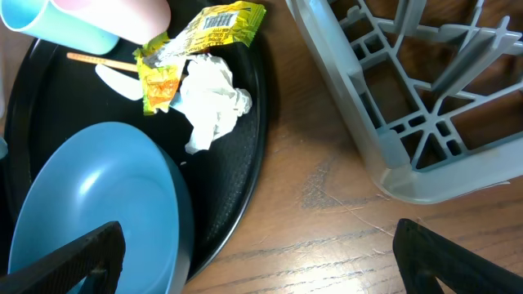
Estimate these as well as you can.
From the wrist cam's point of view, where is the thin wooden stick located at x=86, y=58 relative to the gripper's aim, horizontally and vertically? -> Left: 209 millimetres, then up: 36 millimetres
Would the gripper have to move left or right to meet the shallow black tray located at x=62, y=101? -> Left
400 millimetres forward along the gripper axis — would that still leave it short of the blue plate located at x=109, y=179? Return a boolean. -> False
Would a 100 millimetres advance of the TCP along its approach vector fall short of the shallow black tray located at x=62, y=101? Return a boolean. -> True
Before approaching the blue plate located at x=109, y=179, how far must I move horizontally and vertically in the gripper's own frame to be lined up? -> Left: 158 millimetres, then down: 76 millimetres
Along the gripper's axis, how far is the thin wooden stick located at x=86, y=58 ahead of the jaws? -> 256 millimetres
